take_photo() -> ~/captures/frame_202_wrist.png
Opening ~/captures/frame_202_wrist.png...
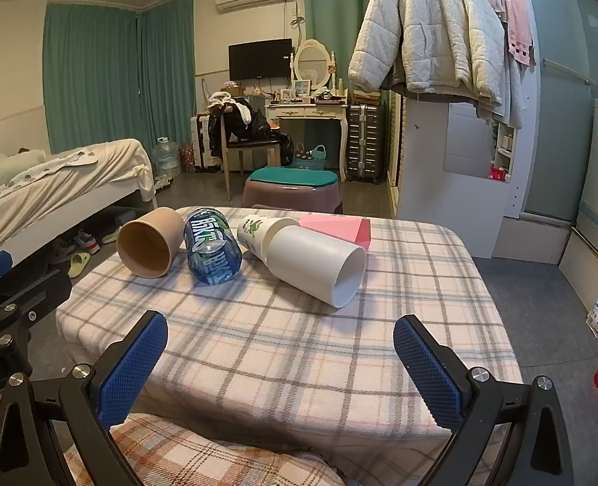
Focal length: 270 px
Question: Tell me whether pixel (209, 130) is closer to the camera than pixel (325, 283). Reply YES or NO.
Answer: NO

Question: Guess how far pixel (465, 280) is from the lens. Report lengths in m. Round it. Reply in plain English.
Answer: Pixel (465, 280) appears at a camera distance of 0.3 m.

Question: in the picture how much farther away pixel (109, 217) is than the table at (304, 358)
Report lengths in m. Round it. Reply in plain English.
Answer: Subtracting the depth of the table at (304, 358) from that of pixel (109, 217) gives 1.5 m.

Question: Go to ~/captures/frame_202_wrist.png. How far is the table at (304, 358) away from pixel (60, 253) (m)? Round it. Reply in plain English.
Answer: The Euclidean distance from the table at (304, 358) to pixel (60, 253) measures 1.8 m.

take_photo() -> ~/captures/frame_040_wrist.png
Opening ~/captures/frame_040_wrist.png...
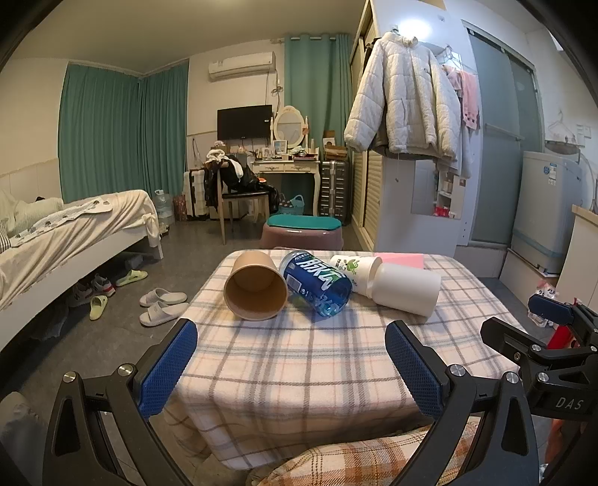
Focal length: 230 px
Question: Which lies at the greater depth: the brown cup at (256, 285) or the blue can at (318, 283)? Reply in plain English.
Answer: Of the brown cup at (256, 285) and the blue can at (318, 283), the one sitting further away is the brown cup.

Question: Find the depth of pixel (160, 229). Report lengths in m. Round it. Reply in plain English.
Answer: Pixel (160, 229) lies at roughly 2.3 m from the camera.

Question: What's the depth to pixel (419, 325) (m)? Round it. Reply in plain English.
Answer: The scene depth at pixel (419, 325) is 0.3 m.

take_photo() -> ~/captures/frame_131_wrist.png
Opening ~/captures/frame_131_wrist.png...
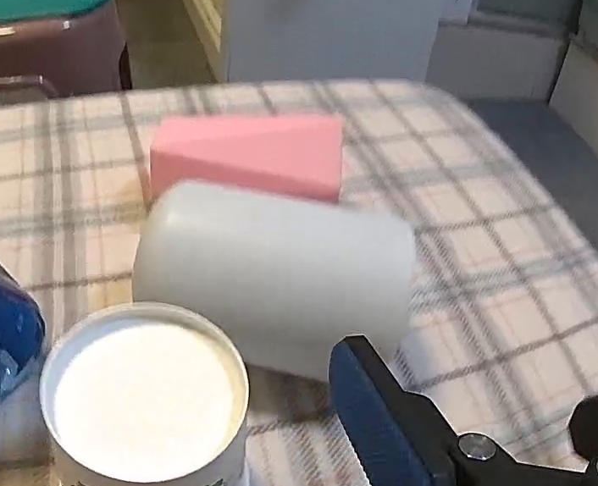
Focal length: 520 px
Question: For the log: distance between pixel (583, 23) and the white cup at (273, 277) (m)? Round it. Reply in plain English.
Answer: The 3D distance between pixel (583, 23) and the white cup at (273, 277) comes to 1.8 m.

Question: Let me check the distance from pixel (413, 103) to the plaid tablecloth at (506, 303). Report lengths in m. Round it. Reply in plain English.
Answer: Going straight from pixel (413, 103) to the plaid tablecloth at (506, 303) covers 0.2 m.

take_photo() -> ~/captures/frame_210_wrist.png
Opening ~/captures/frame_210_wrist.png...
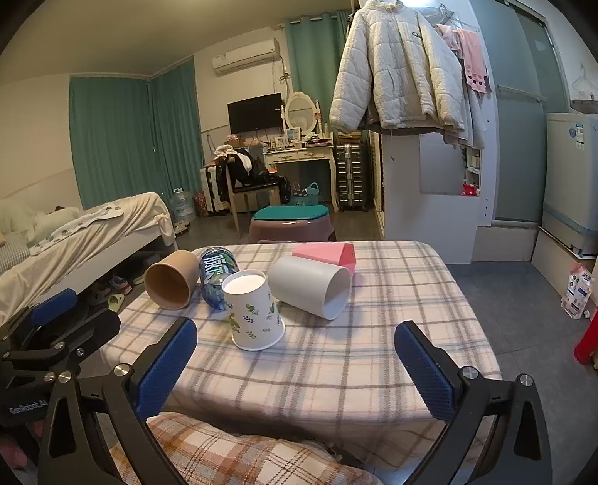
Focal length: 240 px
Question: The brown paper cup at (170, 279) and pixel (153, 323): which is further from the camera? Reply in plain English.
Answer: Ranking the brown paper cup at (170, 279) and pixel (153, 323) by depth, the farther comes out as the brown paper cup at (170, 279).

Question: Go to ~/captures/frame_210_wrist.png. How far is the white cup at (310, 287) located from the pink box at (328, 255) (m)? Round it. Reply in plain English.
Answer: Going straight from the white cup at (310, 287) to the pink box at (328, 255) covers 0.1 m.

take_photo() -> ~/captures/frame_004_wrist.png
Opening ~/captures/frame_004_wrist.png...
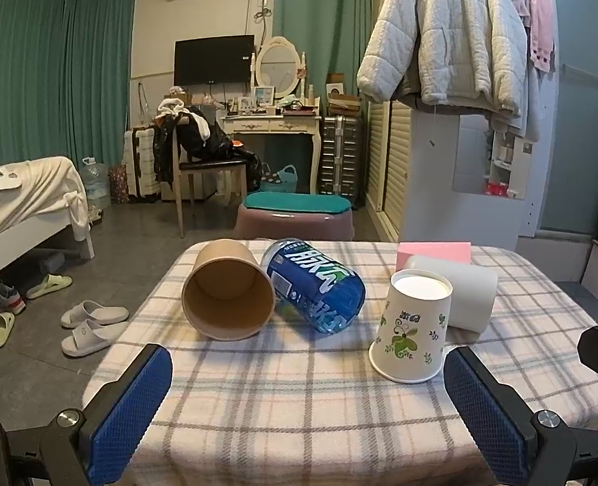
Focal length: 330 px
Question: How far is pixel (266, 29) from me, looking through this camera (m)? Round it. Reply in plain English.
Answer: The range from the camera to pixel (266, 29) is 2.4 m.

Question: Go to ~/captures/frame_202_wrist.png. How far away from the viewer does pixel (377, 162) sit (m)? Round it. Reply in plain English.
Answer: In camera coordinates, pixel (377, 162) has a depth of 2.3 m.

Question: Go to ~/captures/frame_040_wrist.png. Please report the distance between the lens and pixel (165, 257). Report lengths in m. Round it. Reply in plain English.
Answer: Seen from the camera, pixel (165, 257) lies at a depth of 1.8 m.

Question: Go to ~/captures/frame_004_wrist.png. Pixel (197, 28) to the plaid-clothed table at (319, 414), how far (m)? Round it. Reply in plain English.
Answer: Measured in 3D, the distance from pixel (197, 28) to the plaid-clothed table at (319, 414) is 3.2 m.

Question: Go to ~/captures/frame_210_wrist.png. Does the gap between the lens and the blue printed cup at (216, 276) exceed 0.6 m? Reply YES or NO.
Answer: NO

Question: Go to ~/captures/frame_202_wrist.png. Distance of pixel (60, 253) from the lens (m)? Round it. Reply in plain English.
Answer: The range from the camera to pixel (60, 253) is 1.2 m.

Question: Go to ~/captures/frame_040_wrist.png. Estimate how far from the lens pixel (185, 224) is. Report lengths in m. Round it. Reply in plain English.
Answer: Pixel (185, 224) sits 2.7 m from the camera.

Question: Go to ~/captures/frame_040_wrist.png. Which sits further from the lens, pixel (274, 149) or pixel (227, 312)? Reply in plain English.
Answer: Of pixel (227, 312) and pixel (274, 149), the one with the larger depth is pixel (274, 149).

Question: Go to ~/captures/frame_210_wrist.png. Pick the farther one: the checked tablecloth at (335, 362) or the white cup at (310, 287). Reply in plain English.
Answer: As for the checked tablecloth at (335, 362) and the white cup at (310, 287), the farther away is the white cup.

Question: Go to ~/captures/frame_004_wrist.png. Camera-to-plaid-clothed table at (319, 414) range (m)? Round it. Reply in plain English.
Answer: The estimated depth of the plaid-clothed table at (319, 414) from the camera is 0.2 m.

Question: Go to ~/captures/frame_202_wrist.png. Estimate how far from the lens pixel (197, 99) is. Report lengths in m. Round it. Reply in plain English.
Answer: From the lens, pixel (197, 99) is about 2.9 m away.

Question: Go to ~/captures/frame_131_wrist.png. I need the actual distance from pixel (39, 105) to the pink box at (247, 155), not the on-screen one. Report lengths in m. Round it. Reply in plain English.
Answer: A straight line from pixel (39, 105) to the pink box at (247, 155) would be 0.2 m long.

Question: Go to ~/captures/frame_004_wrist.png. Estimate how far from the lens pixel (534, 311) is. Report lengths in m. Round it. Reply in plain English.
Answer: Pixel (534, 311) sits 0.3 m from the camera.

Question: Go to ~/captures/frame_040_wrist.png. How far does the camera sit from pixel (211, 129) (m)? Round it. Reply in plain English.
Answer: Looking through the camera, pixel (211, 129) is about 2.7 m away.

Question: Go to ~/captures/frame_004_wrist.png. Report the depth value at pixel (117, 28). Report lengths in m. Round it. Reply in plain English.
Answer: Pixel (117, 28) is at a depth of 2.5 m.

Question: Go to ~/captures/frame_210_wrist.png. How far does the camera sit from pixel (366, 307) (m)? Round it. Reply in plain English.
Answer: The depth of pixel (366, 307) is 0.3 m.

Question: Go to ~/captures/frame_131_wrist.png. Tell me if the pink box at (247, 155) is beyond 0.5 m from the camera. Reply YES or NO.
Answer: NO

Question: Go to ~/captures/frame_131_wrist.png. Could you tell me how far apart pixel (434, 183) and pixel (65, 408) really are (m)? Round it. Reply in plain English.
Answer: distance from pixel (434, 183) to pixel (65, 408) is roughly 0.3 m

